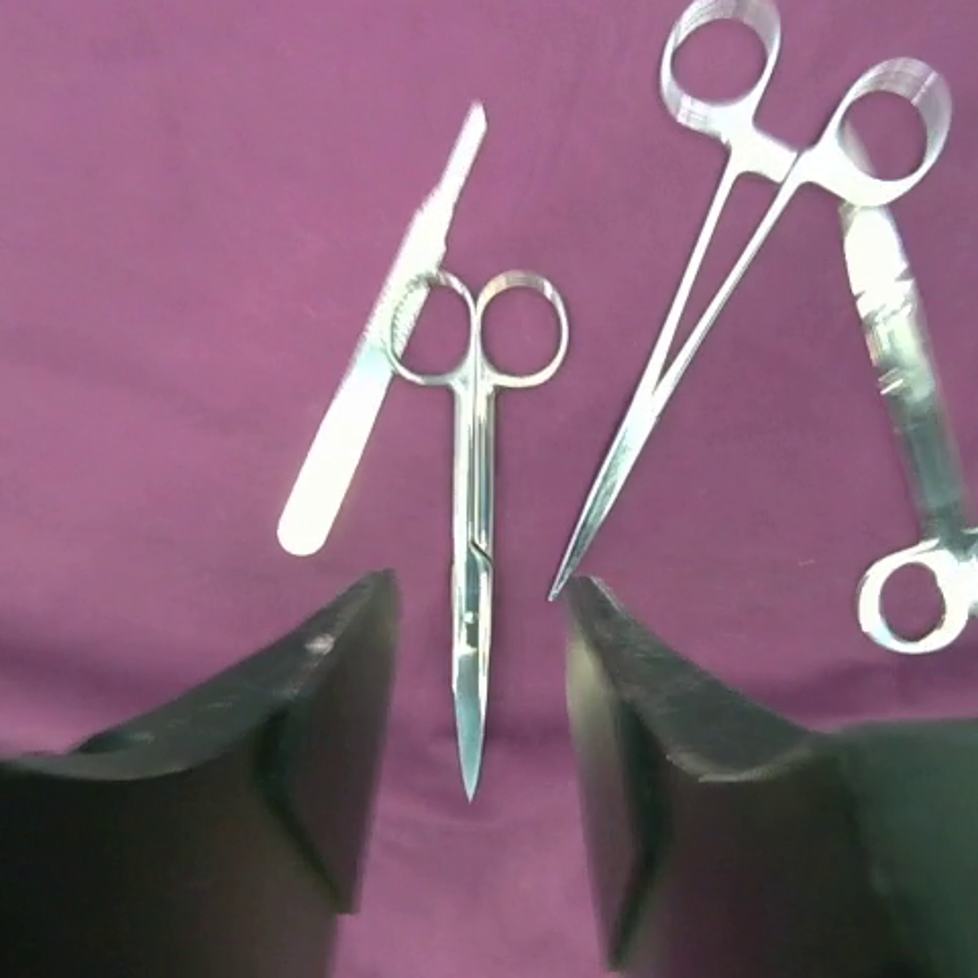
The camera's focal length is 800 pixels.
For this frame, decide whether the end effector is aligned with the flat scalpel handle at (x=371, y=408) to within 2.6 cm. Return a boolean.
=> false
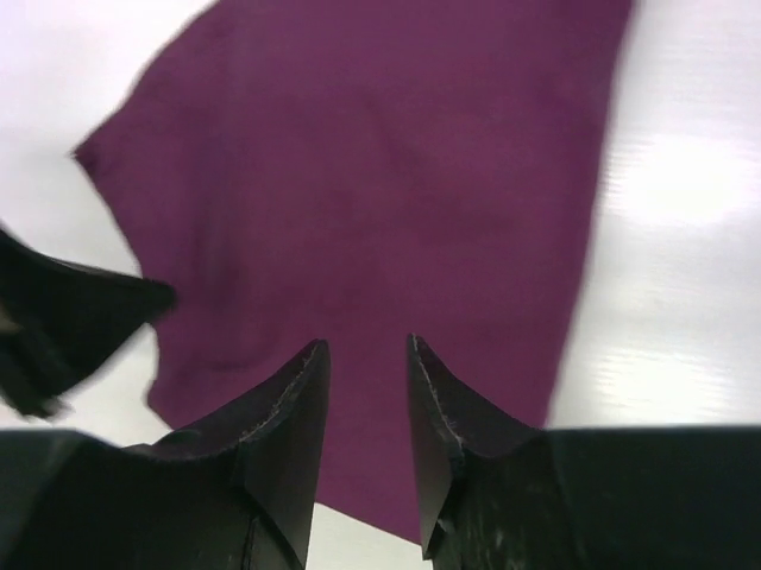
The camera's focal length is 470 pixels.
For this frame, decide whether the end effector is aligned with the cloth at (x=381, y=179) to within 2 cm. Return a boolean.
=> false
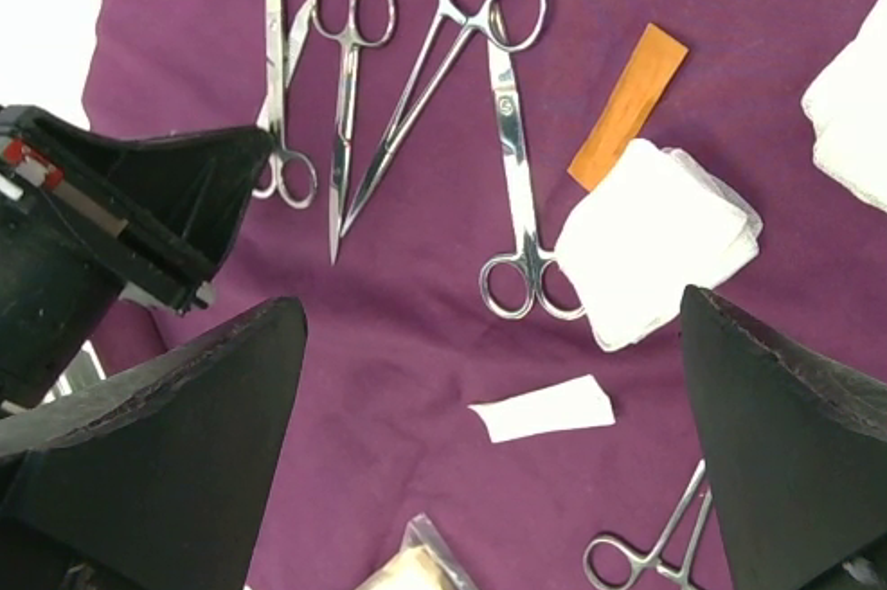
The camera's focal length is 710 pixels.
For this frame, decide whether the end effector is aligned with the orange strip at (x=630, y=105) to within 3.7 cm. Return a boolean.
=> false
